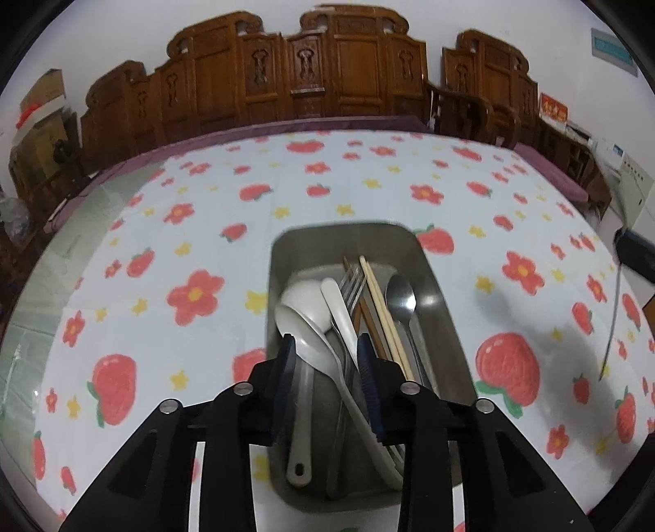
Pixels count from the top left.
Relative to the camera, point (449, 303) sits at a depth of 0.223 m.
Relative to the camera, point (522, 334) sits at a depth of 0.192 m.
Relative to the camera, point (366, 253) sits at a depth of 0.242 m.
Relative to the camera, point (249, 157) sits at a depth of 0.457 m.
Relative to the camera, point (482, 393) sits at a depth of 0.163 m.
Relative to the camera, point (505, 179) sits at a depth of 0.410 m.
